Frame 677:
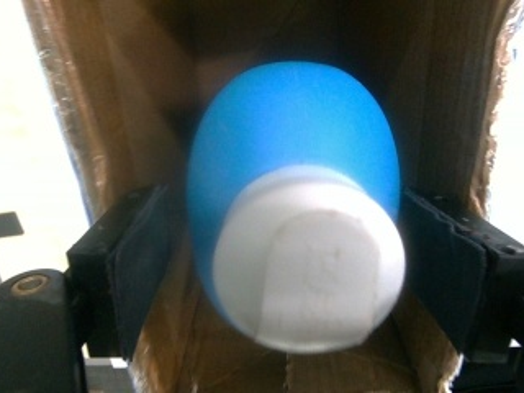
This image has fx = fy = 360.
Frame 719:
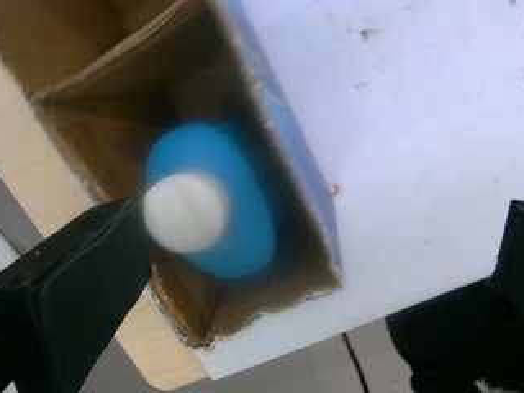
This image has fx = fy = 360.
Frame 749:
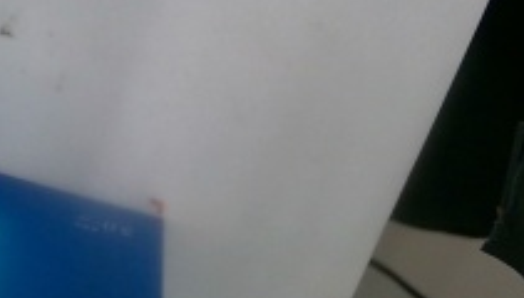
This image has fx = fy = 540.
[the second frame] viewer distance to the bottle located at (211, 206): 0.145 metres.
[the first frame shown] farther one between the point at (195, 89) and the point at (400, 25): The point at (195, 89).
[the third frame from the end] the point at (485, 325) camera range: 0.070 metres.
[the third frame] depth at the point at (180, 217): 0.338 metres.
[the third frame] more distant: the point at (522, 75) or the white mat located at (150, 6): The point at (522, 75).
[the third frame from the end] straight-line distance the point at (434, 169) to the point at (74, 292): 0.085 metres.
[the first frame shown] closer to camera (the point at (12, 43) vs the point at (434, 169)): The point at (434, 169).
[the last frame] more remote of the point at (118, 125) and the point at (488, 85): The point at (488, 85).
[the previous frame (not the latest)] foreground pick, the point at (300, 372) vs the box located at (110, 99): The box located at (110, 99).
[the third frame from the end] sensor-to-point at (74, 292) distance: 0.065 metres.
